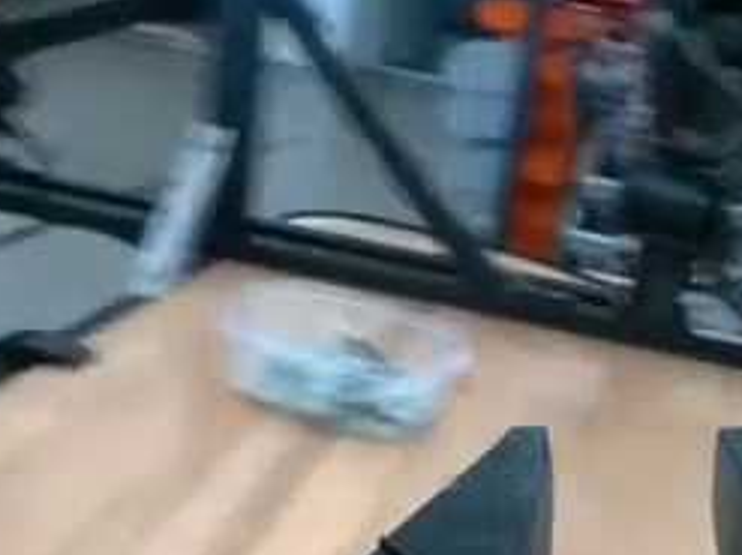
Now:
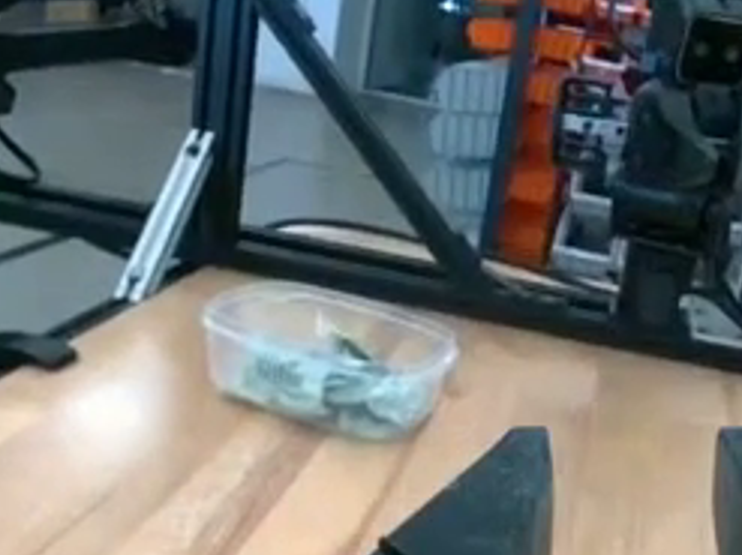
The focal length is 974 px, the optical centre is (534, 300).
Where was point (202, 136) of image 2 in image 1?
[217, 134]
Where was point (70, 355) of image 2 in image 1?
[89, 353]
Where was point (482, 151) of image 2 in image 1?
[494, 132]
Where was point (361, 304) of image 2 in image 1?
[373, 302]
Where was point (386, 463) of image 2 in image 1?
[394, 463]
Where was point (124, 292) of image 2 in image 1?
[139, 288]
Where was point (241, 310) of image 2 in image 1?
[255, 308]
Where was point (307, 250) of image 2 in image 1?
[319, 244]
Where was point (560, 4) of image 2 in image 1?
out of view
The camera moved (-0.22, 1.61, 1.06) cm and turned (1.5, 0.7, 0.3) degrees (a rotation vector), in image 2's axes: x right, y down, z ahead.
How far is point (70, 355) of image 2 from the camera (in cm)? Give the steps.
Same point in image 1: (89, 353)
Lens distortion: small
With the camera's turn undone = (89, 353) rotated by (-1.5, -0.7, -0.3) degrees = (74, 381)
Disparity in y = 381 - 355 = 26 px
Pixels from centre = 381 - 300 = 81 px
Depth = (focal length * move down - pixels from centre * move ahead) / disparity = (974 * 1.61 - 81 * 1.06) / 26 = (1568.14 - 85.86) / 26 = 1482.28 / 26 = 57.0 cm
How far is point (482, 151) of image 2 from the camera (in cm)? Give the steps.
Same point in image 1: (494, 132)
Lens distortion: small
With the camera's turn undone = (494, 132) rotated by (-1.5, -0.7, -0.3) degrees = (481, 158)
Disparity in y = 158 - 151 = 7 px, too small to triangulate
Depth ~ 273.6 cm
